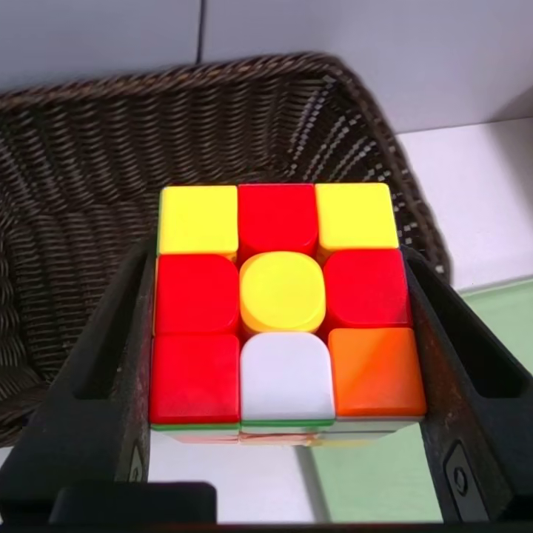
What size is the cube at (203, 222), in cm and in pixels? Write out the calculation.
Real size ~ 2.0 cm
Edge pixels: (159, 222), (237, 222)
Apparent size = 237 - 159 = 78 px
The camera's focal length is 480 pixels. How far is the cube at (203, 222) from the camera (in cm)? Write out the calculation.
Distance = focal length * real size / apparent size = 480 * 2.0 / 78 = 12.3 cm
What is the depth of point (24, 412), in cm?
22.0
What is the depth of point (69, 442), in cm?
7.4
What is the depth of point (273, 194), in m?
0.126
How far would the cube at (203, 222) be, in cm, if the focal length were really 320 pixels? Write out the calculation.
Distance = focal length * real size / apparent size = 320 * 2.0 / 78 = 8.2 cm
